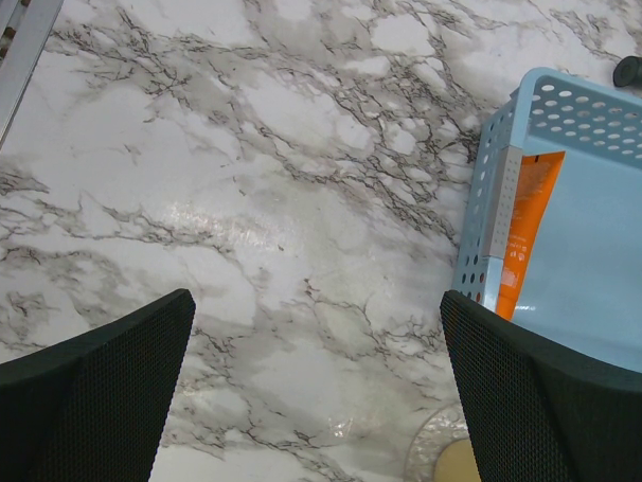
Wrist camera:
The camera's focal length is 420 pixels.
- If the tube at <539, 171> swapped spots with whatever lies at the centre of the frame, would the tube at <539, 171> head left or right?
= left
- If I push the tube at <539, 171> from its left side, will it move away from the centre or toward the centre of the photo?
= away from the centre
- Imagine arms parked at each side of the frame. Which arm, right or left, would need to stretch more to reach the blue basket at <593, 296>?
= left
